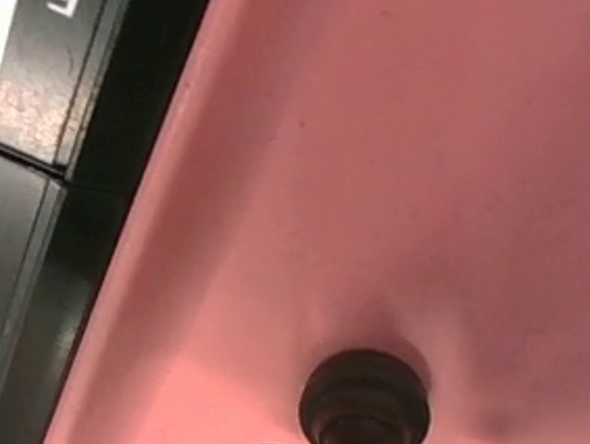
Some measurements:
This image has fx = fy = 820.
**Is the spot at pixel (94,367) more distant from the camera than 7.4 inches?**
nope

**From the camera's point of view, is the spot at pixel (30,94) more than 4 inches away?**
nope

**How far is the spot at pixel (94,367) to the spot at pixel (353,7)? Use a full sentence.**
A straight line from the spot at pixel (94,367) to the spot at pixel (353,7) would be 1.9 inches long.

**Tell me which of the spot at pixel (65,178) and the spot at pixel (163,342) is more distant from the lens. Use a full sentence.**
Comparing how far the spot at pixel (65,178) and the spot at pixel (163,342) are from the camera, the farther is the spot at pixel (163,342).

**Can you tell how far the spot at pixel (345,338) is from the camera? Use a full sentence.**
The spot at pixel (345,338) lies at roughly 3.8 inches from the camera.

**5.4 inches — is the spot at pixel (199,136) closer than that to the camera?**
yep

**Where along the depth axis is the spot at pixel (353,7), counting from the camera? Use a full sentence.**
The distance from the camera to the spot at pixel (353,7) is 3.1 inches.

